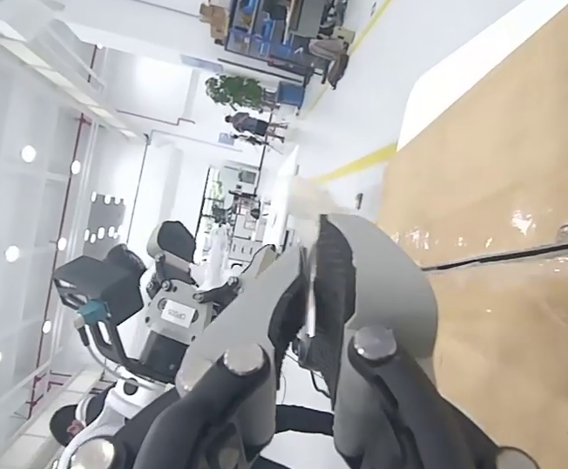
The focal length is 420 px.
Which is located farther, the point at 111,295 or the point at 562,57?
the point at 111,295

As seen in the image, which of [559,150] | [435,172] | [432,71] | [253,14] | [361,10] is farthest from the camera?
[253,14]

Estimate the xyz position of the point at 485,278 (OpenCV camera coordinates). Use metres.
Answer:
(0.102, 0.022, 0.204)

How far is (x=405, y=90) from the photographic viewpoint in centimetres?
241.4

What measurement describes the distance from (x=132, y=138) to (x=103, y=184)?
3.400 feet

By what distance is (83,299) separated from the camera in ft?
1.056

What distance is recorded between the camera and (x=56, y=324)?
26.123 ft

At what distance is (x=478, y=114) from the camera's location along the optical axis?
243 millimetres

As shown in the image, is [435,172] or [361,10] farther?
[361,10]

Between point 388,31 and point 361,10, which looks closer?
point 388,31

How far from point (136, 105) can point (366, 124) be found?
6.437m

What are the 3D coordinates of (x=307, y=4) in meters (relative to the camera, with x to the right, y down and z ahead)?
(0.260, -2.646, 4.810)

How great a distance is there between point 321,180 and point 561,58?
4.059m

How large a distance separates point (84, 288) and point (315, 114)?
5.195 metres

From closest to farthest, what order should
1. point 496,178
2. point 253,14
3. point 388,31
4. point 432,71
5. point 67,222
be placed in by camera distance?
point 496,178 < point 432,71 < point 388,31 < point 253,14 < point 67,222

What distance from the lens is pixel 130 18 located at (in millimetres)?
6195

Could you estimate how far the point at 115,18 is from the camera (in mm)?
6188

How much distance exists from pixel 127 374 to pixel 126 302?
4.02 inches

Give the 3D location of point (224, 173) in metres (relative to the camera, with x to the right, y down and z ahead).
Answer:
(-1.150, -1.213, 8.298)

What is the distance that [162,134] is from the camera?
27.407 feet

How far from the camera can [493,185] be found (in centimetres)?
21.7

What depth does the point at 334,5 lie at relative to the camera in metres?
4.760

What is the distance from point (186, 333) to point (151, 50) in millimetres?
7026
